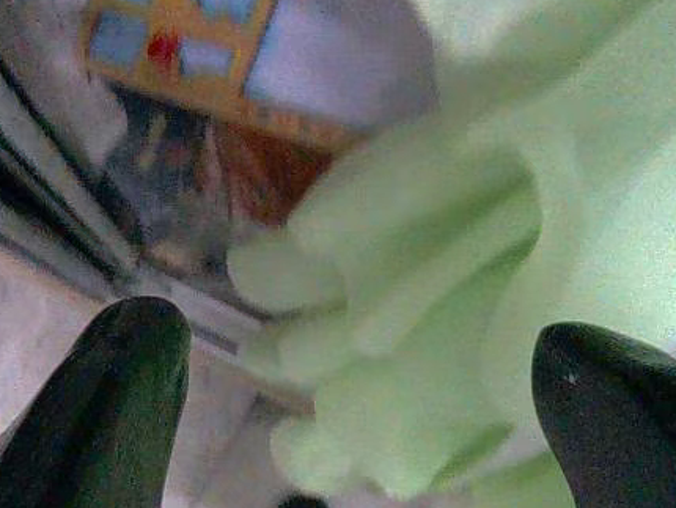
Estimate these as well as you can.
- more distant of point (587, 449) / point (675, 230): Point (675, 230).
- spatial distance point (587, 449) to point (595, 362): 1.3 cm.
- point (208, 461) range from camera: 62.0 cm.
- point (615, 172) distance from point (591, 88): 1.6 cm.
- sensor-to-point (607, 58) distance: 11.6 cm.
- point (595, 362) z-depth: 8.5 cm.
